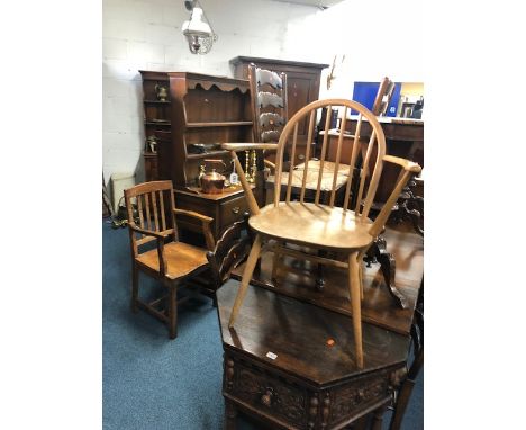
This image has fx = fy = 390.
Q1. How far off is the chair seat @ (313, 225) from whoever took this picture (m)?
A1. 1.393m or so.

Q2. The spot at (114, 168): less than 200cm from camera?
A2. No.

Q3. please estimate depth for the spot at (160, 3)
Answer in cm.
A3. Depth: 356.6cm.

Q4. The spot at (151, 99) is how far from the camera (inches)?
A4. Somewhere near 144.0in.

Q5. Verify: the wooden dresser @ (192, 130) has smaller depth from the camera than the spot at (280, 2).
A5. Yes.

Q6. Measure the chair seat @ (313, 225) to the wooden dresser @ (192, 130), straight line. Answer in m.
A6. Looks like 1.800m.

